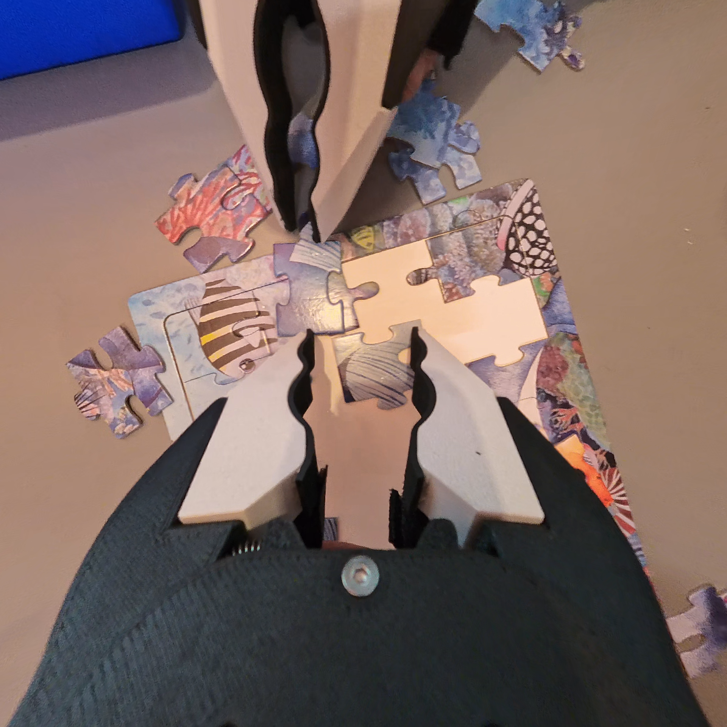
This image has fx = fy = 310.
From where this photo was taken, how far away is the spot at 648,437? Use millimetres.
161
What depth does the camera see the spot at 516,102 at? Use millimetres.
159
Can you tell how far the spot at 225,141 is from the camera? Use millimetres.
156
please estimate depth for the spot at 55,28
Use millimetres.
141
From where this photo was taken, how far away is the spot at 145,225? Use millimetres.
155
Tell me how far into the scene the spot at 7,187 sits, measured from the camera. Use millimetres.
153
